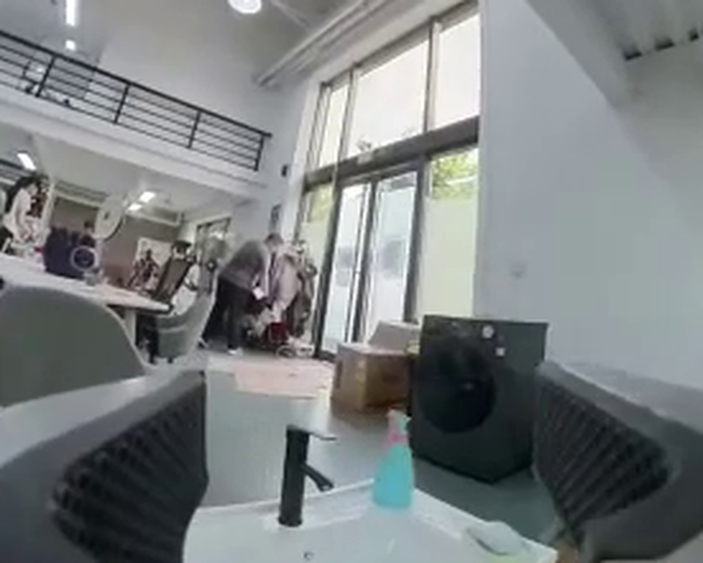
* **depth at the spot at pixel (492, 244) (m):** 3.0
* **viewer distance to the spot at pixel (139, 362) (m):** 0.8
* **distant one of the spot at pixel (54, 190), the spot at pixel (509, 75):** spot at pixel (54, 190)
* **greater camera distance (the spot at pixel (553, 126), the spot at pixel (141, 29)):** spot at pixel (141, 29)
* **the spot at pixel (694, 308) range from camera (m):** 1.8
